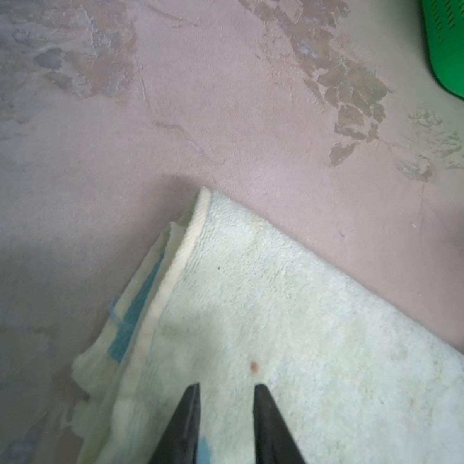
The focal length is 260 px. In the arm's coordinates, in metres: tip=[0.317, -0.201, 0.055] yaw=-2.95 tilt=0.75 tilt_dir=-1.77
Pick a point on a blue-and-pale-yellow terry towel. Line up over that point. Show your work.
Blue-and-pale-yellow terry towel: pixel (233, 313)
Spot straight below the gripper: (203, 353)
Offset right in the picture ≈ 0.014 m
Offset up in the picture ≈ 0.017 m
Picture right, in the arm's axes = (cos(yaw), sin(yaw)) = (cos(-2.95), sin(-2.95)) = (-0.982, -0.190)
Picture up, in the arm's axes = (-sin(yaw), cos(yaw)) = (0.190, -0.982)
Move = offset right · picture right + offset up · picture up = 0.014 · (-0.982, -0.190) + 0.017 · (0.190, -0.982) = (-0.011, -0.019) m
Goal = tip + move = (0.317, -0.201) + (-0.011, -0.019) = (0.306, -0.220) m
Distance to move = √((-0.011)² + (-0.019)²) = 0.022 m
Lined up before the move (within 0.02 m)? 0.022 ≥ 0.02, so no
